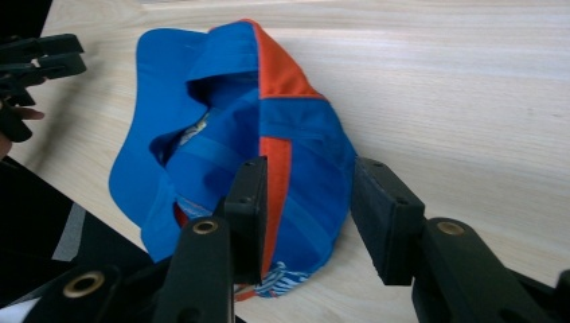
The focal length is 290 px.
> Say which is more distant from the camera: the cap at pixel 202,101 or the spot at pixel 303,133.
cap at pixel 202,101
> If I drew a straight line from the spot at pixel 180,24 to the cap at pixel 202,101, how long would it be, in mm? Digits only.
120
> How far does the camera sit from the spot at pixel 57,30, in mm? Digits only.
468
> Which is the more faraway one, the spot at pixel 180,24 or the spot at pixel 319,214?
spot at pixel 180,24
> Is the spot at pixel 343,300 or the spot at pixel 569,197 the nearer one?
spot at pixel 569,197
